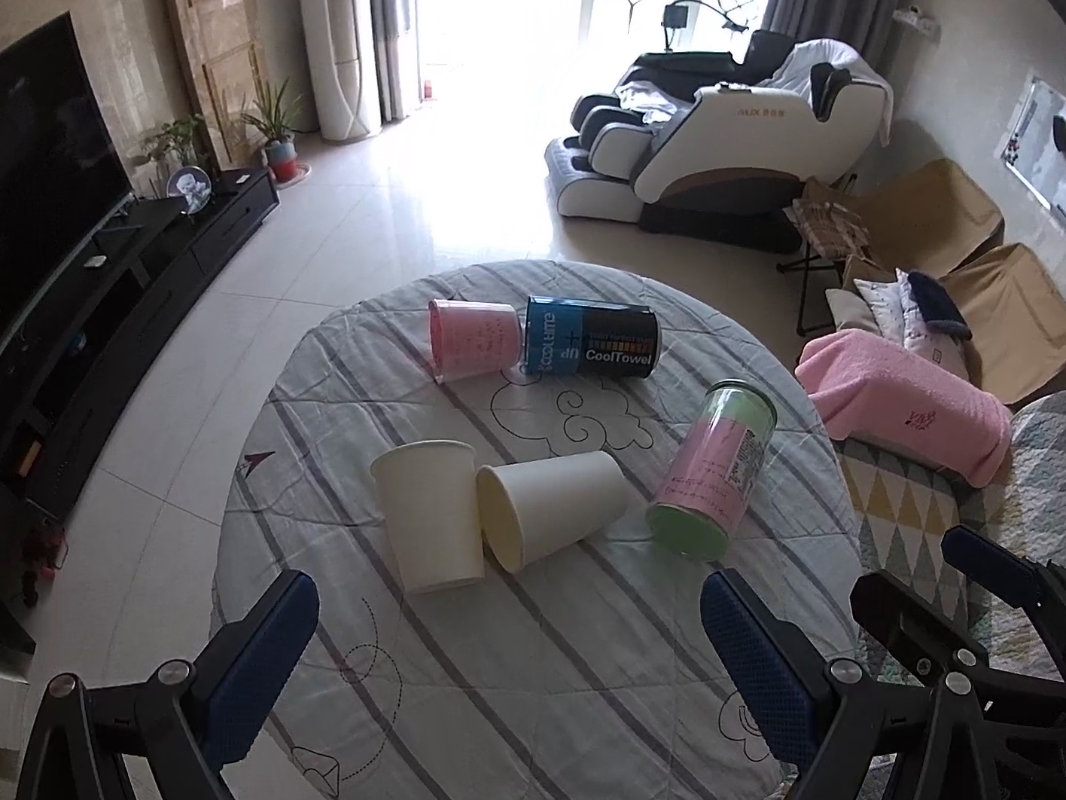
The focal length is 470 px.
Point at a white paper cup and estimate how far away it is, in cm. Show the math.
Pixel: (426, 482)
Opposite edges: (419, 442), (444, 588)
Span in pixels = sqrt((444 - 419)**2 + (588 - 442)**2) = 148 px
True span ~ 9.1 cm
Distance from the camera = focal length * true span / span in pixels = 470 * 9.1 / 148 = 28.9 cm
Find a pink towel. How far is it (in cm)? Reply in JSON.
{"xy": [874, 390], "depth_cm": 65.8}
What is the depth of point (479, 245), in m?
1.598
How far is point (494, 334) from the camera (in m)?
0.364
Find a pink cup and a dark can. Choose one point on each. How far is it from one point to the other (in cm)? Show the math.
Pink cup: pixel (476, 339), depth ~ 36.1 cm
Dark can: pixel (568, 336), depth ~ 36.1 cm
Difference in the image plane ~ 7.3 cm
Depth difference = 36.1 - 36.1 = 0.0 cm
Total distance = sqrt(difference in the image plane**2 + depth difference**2) = sqrt(7.3**2 + 0.0**2) = 7.3 cm
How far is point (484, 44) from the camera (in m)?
2.422
